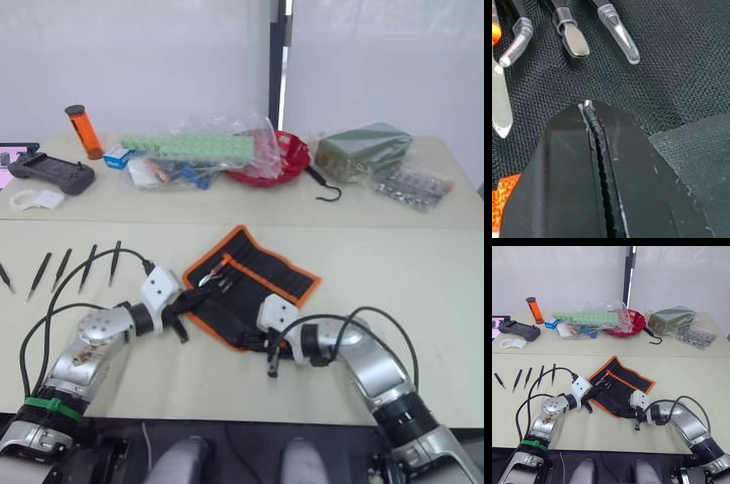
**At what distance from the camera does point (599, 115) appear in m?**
0.085m.

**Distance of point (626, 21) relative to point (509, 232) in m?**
0.084m.

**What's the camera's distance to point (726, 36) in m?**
0.125m.

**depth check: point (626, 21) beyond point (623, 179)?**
Yes.

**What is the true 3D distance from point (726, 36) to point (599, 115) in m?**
0.059m.

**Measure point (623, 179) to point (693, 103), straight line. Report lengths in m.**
0.049m.

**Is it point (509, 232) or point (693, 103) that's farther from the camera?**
Point (693, 103).

